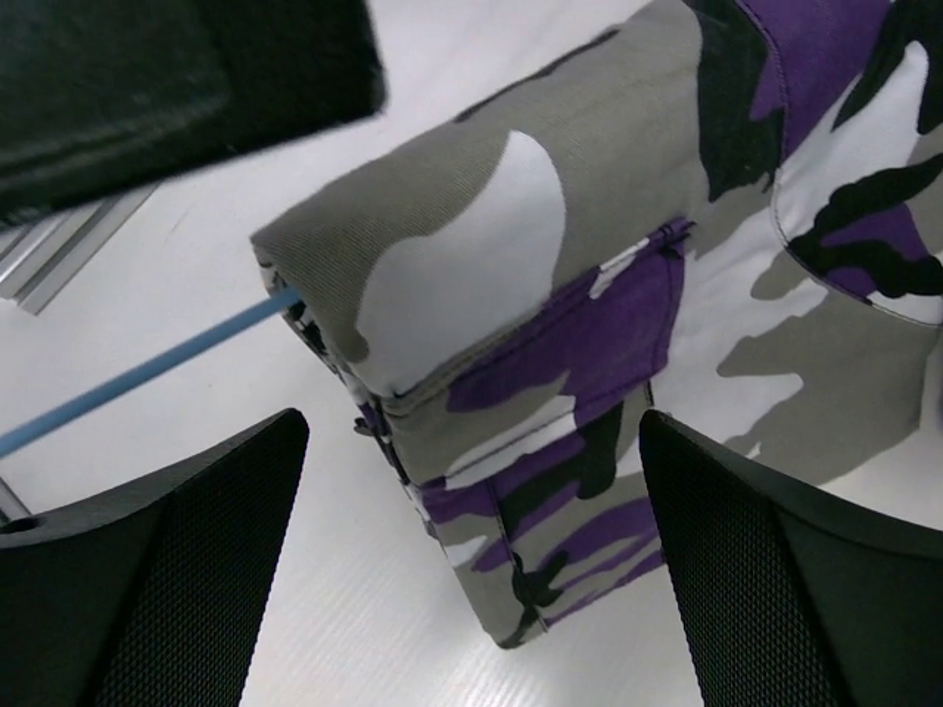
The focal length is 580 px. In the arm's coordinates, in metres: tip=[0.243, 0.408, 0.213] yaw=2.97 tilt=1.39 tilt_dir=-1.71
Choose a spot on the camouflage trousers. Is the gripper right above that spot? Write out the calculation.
Camouflage trousers: pixel (590, 295)
Spot straight below the gripper: (477, 429)
Gap right in the image ≈ 0.033 m
Gap up in the image ≈ 0.031 m
Image right, in the arm's axes = (cos(yaw), sin(yaw)) = (cos(2.97), sin(2.97)) = (-0.985, 0.171)
Image up, in the arm's axes = (-sin(yaw), cos(yaw)) = (-0.171, -0.985)
Move = gap right × image right + gap up × image up = 0.033 × (-0.985, 0.171) + 0.031 × (-0.171, -0.985) = (-0.038, -0.025) m
Target = tip + move = (0.243, 0.408) + (-0.038, -0.025) = (0.205, 0.383) m
Length of the move = √((-0.038)² + (-0.025)²) = 0.045 m
Lined up (within 0.02 m)? 0.045 ≥ 0.02, so no
